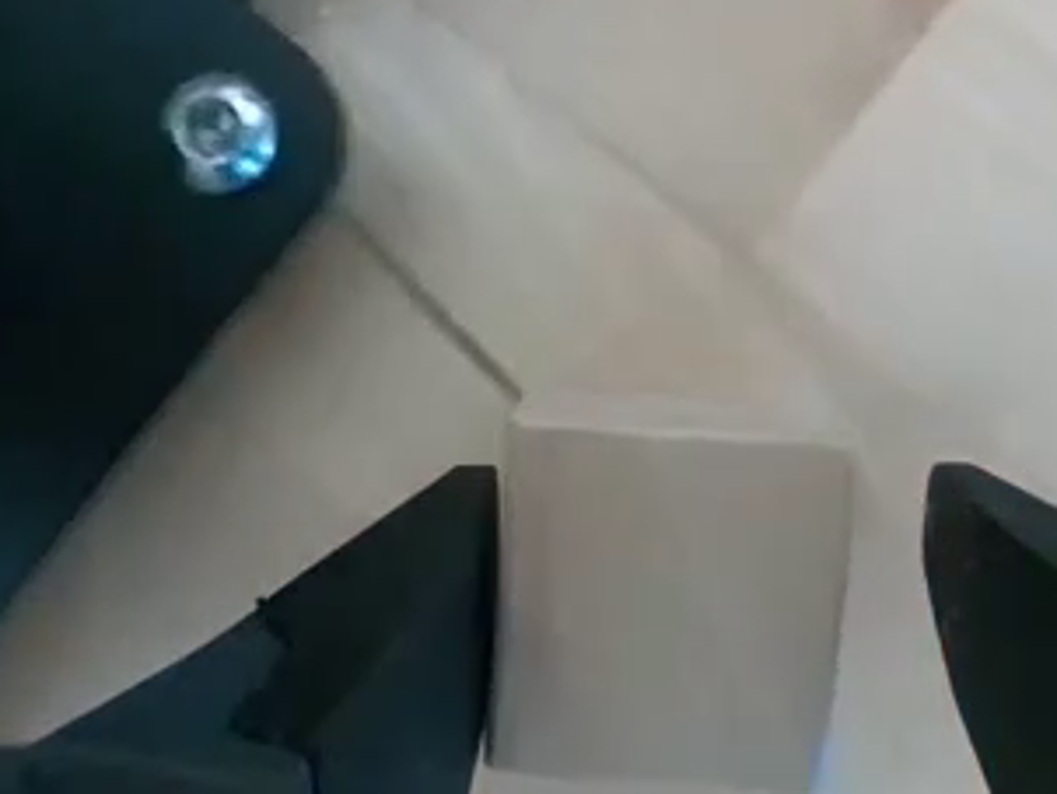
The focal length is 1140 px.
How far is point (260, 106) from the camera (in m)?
0.108
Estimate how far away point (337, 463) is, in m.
0.133
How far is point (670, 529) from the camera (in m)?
0.097
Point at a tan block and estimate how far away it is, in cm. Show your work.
Pixel: (673, 505)
Edges: (503, 579), (842, 605)
Size in the image = √((842 − 503)² + (605 − 579)²) = 340 px
Actual size ≈ 2.9 cm
Depth = focal length × actual size / size in the image = 1140 × 2.9 / 340 = 9.7 cm
